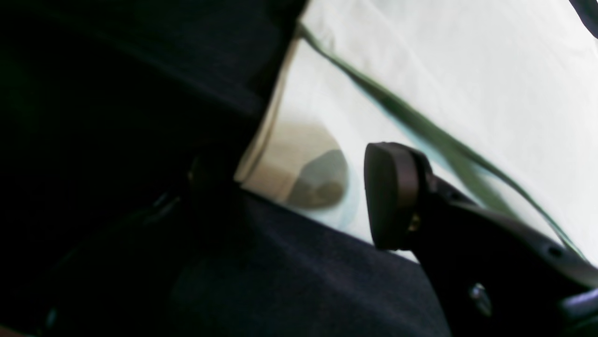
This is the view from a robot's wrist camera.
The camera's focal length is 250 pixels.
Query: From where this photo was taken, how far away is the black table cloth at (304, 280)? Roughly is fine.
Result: 12cm or so.
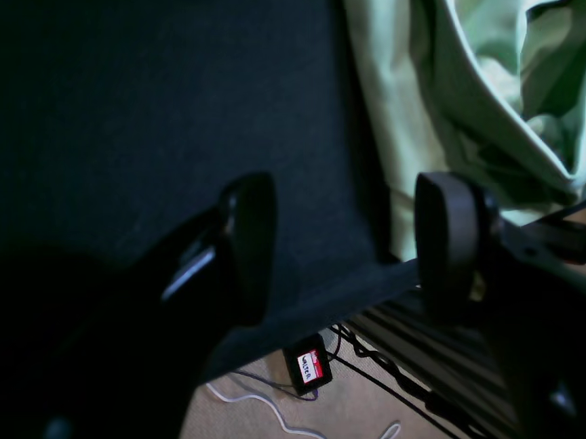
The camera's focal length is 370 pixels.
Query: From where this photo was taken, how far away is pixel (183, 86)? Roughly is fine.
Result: 17cm or so.
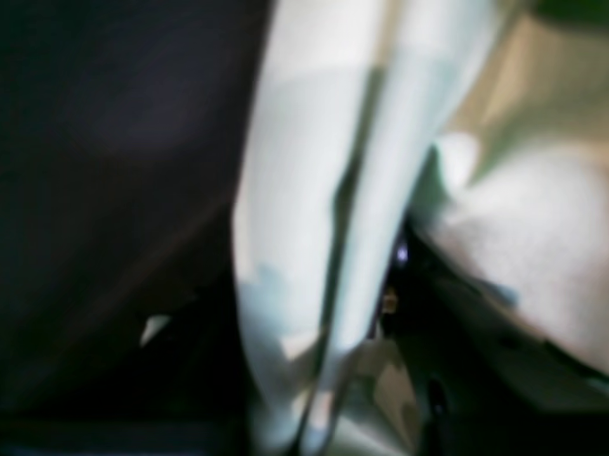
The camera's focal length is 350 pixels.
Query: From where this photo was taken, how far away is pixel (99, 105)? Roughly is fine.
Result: 13cm or so.
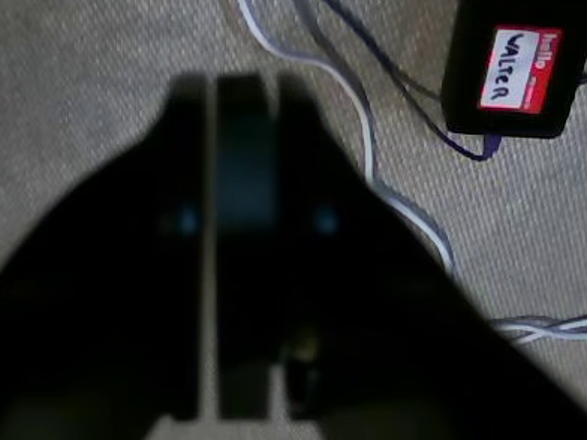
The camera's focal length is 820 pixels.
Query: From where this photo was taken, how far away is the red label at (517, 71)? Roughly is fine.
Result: 67cm or so.
